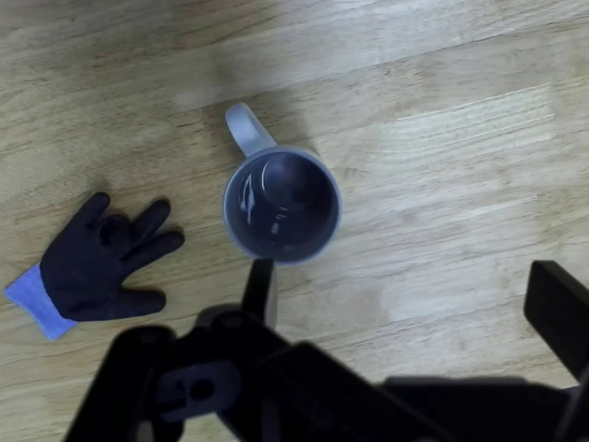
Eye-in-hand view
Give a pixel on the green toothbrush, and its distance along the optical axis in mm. There isn't a green toothbrush in this view.
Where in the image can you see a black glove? [81, 266]
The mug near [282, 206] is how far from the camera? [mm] Roughly 449 mm
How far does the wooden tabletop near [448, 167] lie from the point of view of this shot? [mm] Roughly 442 mm
